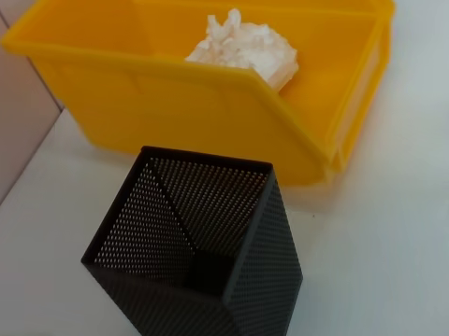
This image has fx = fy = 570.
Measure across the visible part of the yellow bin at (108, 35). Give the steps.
Actual span ≈ 23.8 cm
Edge pixels: (35, 64), (385, 64)
Apparent span = 385 − 35 = 350 px
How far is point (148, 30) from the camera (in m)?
0.485
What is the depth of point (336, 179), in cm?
38.3
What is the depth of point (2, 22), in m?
0.433
